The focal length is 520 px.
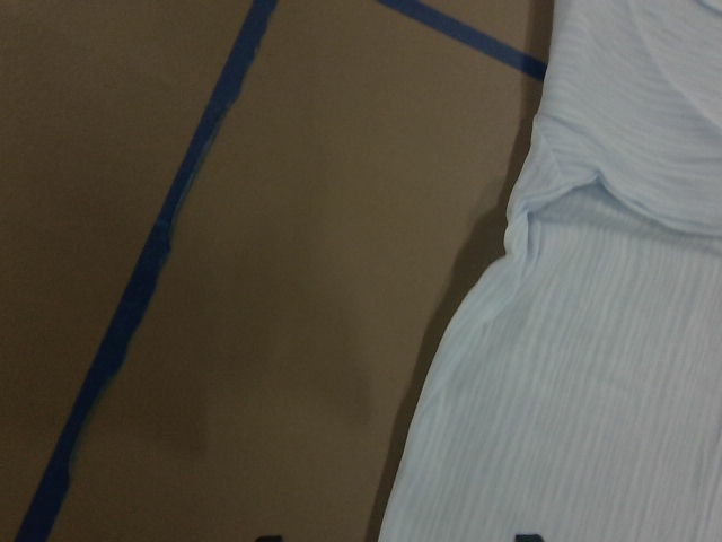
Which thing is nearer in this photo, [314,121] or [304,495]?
[304,495]

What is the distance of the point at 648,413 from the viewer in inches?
9.51

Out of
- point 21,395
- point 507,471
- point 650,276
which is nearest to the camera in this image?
point 21,395

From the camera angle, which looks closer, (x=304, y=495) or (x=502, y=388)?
(x=304, y=495)

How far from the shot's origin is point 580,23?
263 mm

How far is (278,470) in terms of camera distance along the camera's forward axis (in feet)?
0.663

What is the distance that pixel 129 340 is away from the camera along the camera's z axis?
0.197 m

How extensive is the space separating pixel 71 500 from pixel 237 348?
7.7 centimetres

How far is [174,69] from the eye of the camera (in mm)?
214

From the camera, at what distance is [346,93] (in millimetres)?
230

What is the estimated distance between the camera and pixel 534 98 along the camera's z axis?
9.92 inches

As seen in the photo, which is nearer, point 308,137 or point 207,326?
point 207,326

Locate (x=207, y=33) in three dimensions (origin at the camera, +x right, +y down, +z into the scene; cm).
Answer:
(-6.5, -10.1, 21.9)

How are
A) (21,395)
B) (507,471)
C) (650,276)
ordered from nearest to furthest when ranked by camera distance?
1. (21,395)
2. (507,471)
3. (650,276)

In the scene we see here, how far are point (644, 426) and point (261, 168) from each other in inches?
8.15

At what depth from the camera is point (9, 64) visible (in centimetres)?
19.9

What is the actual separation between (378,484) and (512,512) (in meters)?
0.060

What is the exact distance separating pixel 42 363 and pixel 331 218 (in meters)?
0.121

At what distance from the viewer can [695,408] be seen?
9.78 inches

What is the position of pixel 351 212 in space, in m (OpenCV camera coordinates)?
(-0.004, -0.026, 0.224)

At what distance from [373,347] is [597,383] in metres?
0.106

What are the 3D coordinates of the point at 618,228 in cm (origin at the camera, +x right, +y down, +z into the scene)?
(12.3, -2.2, 25.1)

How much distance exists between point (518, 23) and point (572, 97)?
45 millimetres
